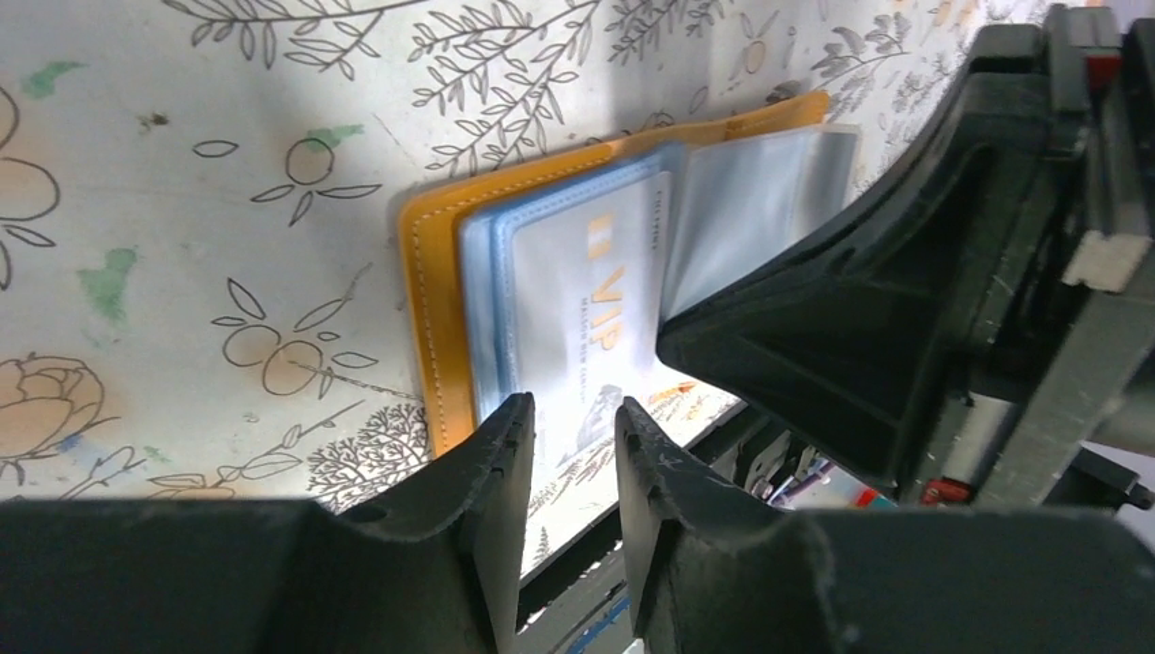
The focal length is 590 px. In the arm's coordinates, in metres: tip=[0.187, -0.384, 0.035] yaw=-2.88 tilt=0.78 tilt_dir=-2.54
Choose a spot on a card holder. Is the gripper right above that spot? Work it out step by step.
Card holder: at (435, 211)
Spot straight below the gripper: (536, 379)
Gap right in the image ~ -0.018 m
Gap up in the image ~ 0.051 m
Image right, in the arm's axes = (cos(yaw), sin(yaw)) = (cos(-2.88), sin(-2.88)) = (-0.966, -0.259)
Image up, in the arm's axes = (-sin(yaw), cos(yaw)) = (0.259, -0.966)
Move = gap right * image right + gap up * image up = -0.018 * (-0.966, -0.259) + 0.051 * (0.259, -0.966) = (0.031, -0.045) m
Goal = tip + move = (0.187, -0.384) + (0.031, -0.045) = (0.218, -0.429) m
Length of the move = sqrt(0.031**2 + (-0.045)**2) = 0.055 m
Lined up (within 0.02 m)? 0.055 >= 0.02, so no
